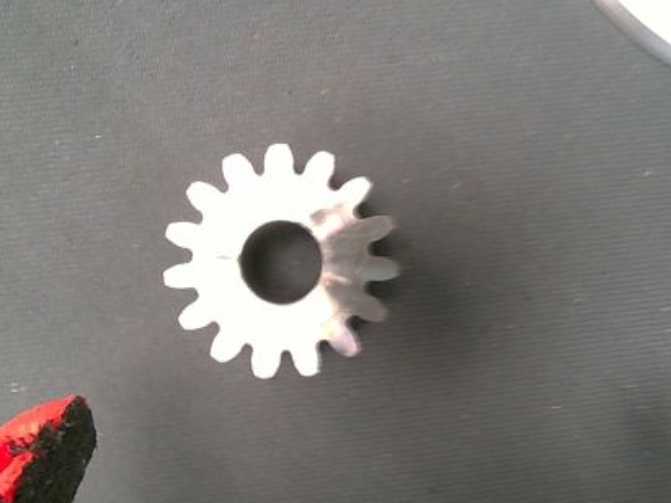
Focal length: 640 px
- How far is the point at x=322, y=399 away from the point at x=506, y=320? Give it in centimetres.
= 4.4
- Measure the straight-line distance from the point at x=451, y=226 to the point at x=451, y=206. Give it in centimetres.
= 0.4
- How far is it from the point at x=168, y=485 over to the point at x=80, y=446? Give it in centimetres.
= 4.9
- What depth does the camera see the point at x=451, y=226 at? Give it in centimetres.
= 13.8
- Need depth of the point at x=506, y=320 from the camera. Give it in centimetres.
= 13.8
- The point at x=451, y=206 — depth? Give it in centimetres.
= 13.8
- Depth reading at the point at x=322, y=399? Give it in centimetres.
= 13.7
